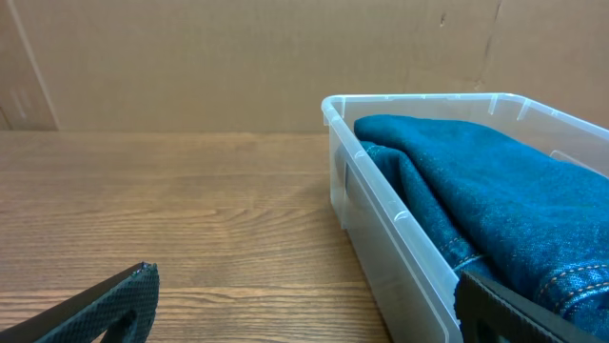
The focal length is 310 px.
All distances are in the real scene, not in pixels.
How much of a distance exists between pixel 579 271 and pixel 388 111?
286mm

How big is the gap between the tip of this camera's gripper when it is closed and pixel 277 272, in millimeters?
232

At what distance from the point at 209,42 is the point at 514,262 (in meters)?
0.542

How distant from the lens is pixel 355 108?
0.374m

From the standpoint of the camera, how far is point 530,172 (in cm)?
24.8

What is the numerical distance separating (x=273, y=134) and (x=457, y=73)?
0.376 metres

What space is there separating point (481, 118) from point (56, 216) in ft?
1.844

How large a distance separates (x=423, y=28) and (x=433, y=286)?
52.9cm

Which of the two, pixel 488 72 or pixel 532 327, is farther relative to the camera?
pixel 488 72

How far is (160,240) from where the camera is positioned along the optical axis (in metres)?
0.348

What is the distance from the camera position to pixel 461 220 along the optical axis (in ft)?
0.587

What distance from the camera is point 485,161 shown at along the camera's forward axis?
0.866 feet

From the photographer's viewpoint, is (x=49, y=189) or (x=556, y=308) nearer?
(x=556, y=308)

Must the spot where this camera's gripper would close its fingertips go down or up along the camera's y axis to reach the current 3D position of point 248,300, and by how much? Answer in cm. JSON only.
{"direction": "down", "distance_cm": 8.5}

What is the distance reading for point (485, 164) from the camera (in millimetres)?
260

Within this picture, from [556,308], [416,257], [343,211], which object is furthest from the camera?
[343,211]

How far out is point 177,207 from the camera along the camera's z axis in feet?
1.324

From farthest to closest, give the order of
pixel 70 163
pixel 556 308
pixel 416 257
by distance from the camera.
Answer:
pixel 70 163
pixel 416 257
pixel 556 308

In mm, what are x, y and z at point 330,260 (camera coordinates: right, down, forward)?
(27, 95, 333)

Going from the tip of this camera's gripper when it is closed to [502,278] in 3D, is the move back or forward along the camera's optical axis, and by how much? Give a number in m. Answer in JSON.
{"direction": "forward", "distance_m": 0.055}

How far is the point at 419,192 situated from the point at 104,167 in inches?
18.98

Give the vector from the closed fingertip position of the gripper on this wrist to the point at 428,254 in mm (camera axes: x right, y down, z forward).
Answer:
(65, 9, 65)

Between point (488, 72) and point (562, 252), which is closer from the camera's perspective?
point (562, 252)

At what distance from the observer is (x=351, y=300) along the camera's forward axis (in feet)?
0.951

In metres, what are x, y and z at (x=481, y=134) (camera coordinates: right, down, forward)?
(0.184, -0.040, 0.324)

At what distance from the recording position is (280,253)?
0.339 metres

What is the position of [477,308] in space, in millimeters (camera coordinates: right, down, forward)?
(47, 37, 84)
